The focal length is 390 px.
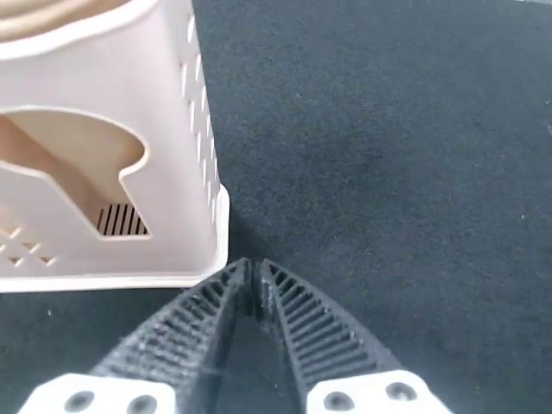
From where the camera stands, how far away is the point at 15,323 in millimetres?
191

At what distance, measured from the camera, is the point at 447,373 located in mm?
182

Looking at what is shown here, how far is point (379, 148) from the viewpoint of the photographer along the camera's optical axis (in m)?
0.247

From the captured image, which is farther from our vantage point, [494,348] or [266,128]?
[266,128]

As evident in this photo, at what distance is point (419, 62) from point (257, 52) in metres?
0.119

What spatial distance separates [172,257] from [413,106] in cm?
18.9

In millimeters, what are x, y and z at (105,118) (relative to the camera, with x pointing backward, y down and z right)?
(-104, -22, -44)

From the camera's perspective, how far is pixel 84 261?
0.578 ft

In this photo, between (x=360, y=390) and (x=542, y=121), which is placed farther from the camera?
(x=542, y=121)

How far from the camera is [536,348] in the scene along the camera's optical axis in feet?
0.615

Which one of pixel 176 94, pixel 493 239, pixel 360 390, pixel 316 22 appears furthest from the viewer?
pixel 316 22

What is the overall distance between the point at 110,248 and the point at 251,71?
0.561 ft

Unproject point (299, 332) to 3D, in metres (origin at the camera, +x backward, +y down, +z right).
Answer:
(-0.098, 0.033, 0.007)

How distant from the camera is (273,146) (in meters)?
0.248

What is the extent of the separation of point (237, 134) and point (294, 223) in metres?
0.073

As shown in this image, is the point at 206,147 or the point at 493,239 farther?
the point at 493,239

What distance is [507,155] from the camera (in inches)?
9.64

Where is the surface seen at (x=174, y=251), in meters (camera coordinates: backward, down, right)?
(-0.172, 0.022, -0.042)

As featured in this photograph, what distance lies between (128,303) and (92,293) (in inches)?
0.75

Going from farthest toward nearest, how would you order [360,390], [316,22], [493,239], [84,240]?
[316,22] → [493,239] → [84,240] → [360,390]

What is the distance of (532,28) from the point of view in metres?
0.309

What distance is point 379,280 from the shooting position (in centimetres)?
20.4

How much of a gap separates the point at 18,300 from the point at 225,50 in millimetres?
210
